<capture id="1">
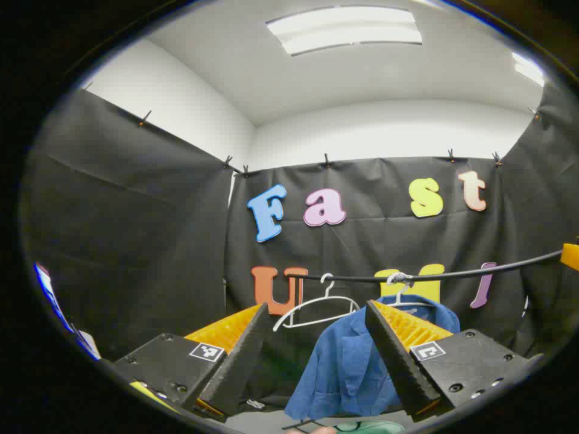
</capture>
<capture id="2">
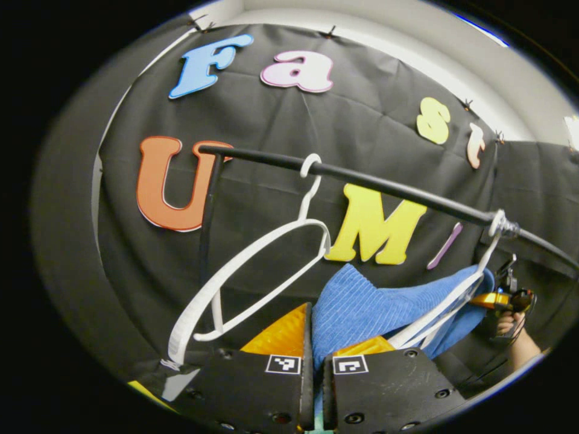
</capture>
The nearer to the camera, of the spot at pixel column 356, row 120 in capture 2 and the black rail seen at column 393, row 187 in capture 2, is the black rail seen at column 393, row 187 in capture 2.
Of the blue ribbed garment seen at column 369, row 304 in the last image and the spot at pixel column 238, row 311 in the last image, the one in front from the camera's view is the blue ribbed garment seen at column 369, row 304 in the last image.
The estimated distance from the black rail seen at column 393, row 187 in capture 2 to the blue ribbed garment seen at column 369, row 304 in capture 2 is 12.3 cm.
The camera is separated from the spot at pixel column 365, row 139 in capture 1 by 155.2 cm.
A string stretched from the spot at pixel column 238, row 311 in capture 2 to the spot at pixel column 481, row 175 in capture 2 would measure 124.8 cm.
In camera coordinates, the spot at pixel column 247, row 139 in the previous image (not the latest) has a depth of 224.1 cm.
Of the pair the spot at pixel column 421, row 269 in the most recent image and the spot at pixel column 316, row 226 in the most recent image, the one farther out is the spot at pixel column 421, row 269 in the most recent image.
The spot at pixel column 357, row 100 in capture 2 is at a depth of 43.0 cm.
